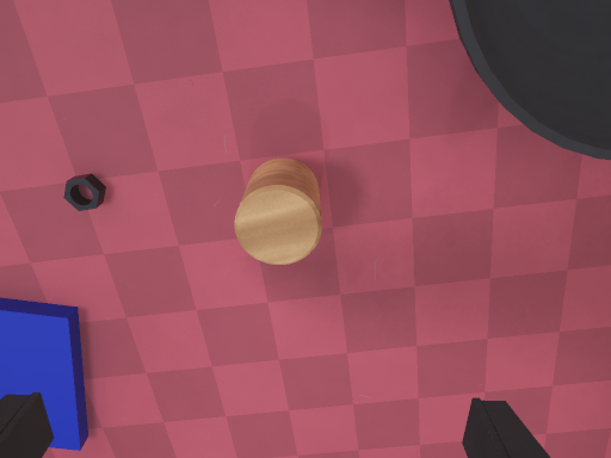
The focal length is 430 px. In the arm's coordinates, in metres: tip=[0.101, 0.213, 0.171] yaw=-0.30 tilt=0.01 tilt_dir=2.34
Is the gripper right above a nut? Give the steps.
Nut: pixel (76, 196)
Going straight down, the gripper lands at: (280, 248)
Gap right in the picture ≈ -0.081 m
Gap up in the picture ≈ 0.023 m
Picture right, in the arm's axes = (cos(yaw), sin(yaw)) = (cos(-0.30), sin(-0.30)) = (0.955, -0.296)
Picture up, in the arm's axes = (-sin(yaw), cos(yaw)) = (0.296, 0.955)
Move = gap right × picture right + gap up × picture up = -0.081 × (0.955, -0.296) + 0.023 × (0.296, 0.955) = (-0.071, 0.046) m
New position = tip + move = (0.101, 0.213) + (-0.071, 0.046) = (0.030, 0.259) m
Length of the move = √((-0.071)² + 0.046²) = 0.085 m
Lined up (within 0.02 m)? 0.085 ≥ 0.02, so no
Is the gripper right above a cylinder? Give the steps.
Cylinder: pixel (279, 212)
Going straight down, the gripper lands at: (280, 248)
Gap right in the picture ≈ 0.002 m
Gap up in the picture ≈ 0.031 m
Picture right, in the arm's axes = (cos(yaw), sin(yaw)) = (cos(-0.30), sin(-0.30)) = (0.955, -0.296)
Picture up, in the arm's axes = (-sin(yaw), cos(yaw)) = (0.296, 0.955)
Move = gap right × picture right + gap up × picture up = 0.002 × (0.955, -0.296) + 0.031 × (0.296, 0.955) = (0.011, 0.029) m
New position = tip + move = (0.101, 0.213) + (0.011, 0.029) = (0.112, 0.242) m
Length of the move = √(0.011² + 0.029²) = 0.031 m
Lined up (within 0.02 m)? 0.031 ≥ 0.02, so no
